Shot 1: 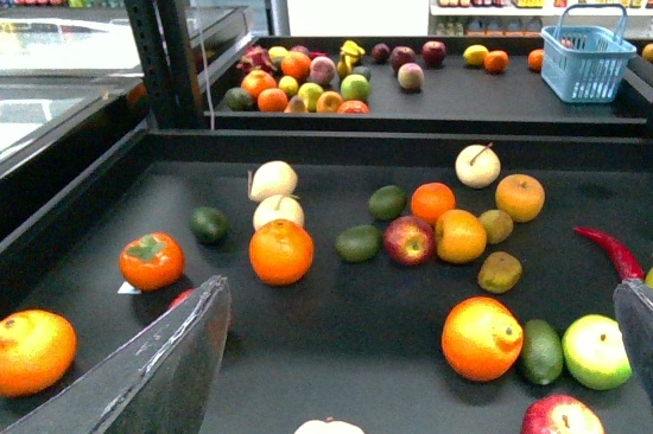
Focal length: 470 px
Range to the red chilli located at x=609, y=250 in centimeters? About 77.8 cm.
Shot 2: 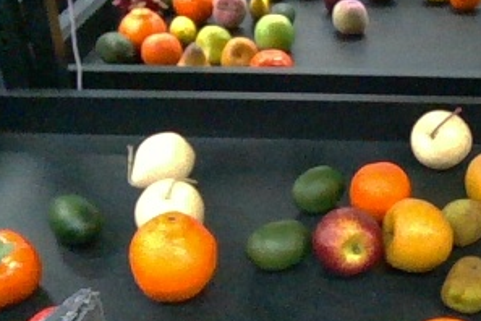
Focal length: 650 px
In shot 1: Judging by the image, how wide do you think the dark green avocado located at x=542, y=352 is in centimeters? About 4.8 cm.
